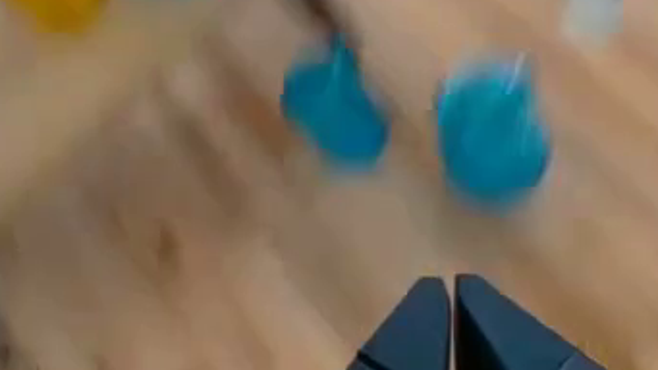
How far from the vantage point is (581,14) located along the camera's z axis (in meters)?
0.484

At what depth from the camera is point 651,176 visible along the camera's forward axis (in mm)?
431

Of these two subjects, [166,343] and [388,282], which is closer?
[388,282]

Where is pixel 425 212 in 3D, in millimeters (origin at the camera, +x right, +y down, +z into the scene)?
(76, 22, 481)

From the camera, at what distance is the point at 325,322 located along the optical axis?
1.580ft

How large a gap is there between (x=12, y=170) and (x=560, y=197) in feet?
1.248

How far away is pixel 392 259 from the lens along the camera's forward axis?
478 millimetres

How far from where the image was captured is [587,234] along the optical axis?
0.434 m

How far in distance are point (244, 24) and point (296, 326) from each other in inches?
11.18

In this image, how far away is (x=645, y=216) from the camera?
0.424 m

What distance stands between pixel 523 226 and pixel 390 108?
0.481 ft

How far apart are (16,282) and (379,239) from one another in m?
0.339

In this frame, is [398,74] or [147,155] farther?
[147,155]

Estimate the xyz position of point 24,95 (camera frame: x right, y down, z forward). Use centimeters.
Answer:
(-20.8, -6.2, 45.2)

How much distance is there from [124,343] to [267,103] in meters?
0.236

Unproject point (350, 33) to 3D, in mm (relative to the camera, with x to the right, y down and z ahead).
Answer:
(20, -132, 552)

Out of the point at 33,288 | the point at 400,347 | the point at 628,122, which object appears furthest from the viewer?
the point at 33,288

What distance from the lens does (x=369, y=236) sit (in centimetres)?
49.0

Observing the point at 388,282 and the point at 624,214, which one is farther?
the point at 388,282

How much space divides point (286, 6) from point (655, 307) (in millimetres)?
400

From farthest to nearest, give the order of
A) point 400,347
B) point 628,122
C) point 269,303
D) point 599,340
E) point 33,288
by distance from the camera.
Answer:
point 33,288
point 269,303
point 628,122
point 599,340
point 400,347

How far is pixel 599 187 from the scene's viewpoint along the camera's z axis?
1.448 feet

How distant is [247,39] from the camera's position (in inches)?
23.08
